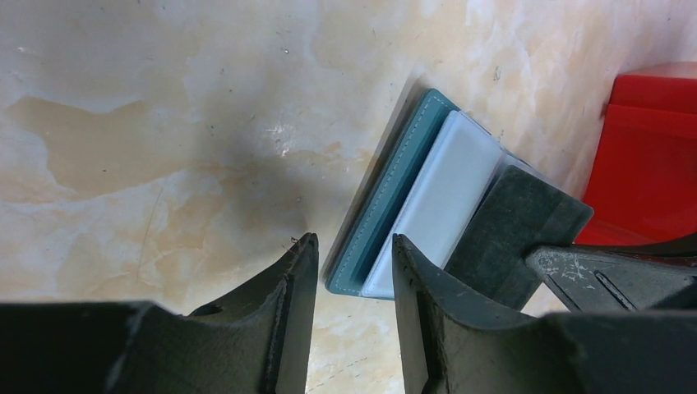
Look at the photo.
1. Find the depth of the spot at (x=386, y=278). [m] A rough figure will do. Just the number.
0.17
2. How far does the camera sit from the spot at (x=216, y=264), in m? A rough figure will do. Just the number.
0.14
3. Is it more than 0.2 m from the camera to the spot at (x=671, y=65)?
yes
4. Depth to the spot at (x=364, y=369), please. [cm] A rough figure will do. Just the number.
21
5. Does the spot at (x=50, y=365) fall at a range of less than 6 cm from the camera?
yes
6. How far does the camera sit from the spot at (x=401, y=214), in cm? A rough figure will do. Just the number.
16
